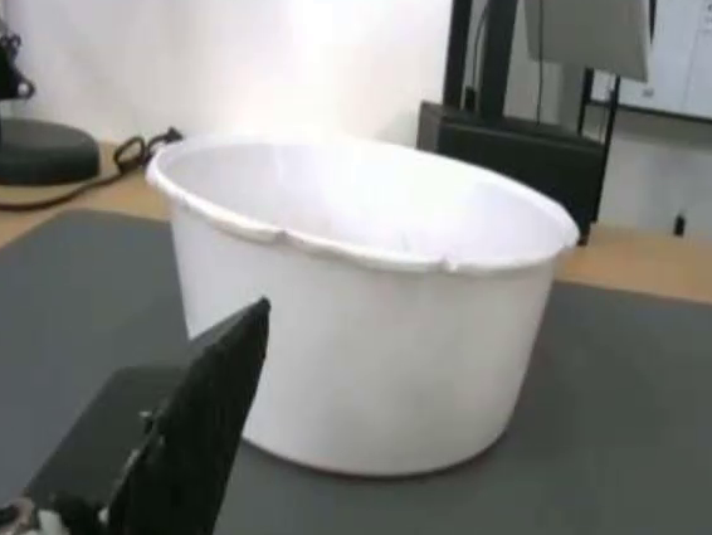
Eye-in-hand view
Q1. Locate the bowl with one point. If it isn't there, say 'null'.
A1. (367,298)

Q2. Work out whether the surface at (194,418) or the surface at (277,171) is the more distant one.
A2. the surface at (277,171)

